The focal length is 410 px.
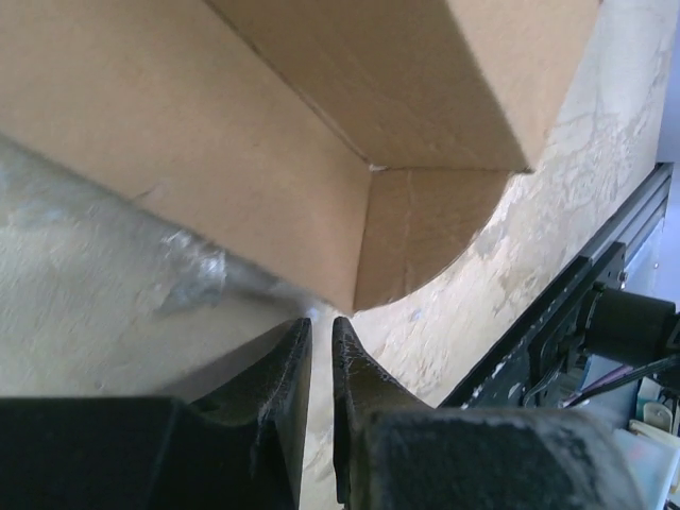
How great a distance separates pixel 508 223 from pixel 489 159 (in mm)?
150

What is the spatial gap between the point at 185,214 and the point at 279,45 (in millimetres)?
53

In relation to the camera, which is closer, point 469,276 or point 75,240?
point 75,240

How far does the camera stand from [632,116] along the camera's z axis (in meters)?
0.392

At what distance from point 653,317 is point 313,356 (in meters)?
0.305

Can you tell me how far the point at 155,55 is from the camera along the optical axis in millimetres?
102

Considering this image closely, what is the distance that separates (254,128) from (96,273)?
0.060m

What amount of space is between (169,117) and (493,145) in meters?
0.087

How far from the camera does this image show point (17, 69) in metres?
0.085

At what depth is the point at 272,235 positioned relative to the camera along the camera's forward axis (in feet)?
0.445

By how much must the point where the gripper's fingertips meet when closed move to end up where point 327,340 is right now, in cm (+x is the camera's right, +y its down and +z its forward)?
(0.1, 0.8, 1.8)

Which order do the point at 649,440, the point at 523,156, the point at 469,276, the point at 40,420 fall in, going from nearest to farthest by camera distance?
the point at 40,420, the point at 523,156, the point at 469,276, the point at 649,440

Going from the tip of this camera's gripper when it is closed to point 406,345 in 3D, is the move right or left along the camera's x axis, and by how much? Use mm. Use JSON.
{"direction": "right", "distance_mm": 39}

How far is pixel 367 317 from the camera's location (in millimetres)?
181

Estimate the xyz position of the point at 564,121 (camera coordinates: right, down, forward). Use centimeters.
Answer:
(15.2, -9.5, 28.4)

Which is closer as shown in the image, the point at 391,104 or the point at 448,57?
the point at 448,57

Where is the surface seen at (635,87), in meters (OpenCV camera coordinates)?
(0.269, -0.158, 0.379)

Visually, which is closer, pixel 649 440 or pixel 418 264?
pixel 418 264

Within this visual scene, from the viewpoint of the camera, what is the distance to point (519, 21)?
9.6 centimetres

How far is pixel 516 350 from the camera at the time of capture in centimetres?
30.0

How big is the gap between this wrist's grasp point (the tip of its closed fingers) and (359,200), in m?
0.049

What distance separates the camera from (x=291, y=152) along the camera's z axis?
135 mm

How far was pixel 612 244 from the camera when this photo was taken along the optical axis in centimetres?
41.5

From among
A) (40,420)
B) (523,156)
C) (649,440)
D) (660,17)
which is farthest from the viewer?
(649,440)

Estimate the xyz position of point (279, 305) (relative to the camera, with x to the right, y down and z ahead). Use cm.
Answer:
(-2.3, 1.7, 14.6)

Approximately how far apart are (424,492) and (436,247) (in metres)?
0.102

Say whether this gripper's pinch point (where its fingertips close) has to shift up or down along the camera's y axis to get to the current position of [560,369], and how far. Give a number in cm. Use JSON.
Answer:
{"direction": "down", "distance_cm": 6.6}
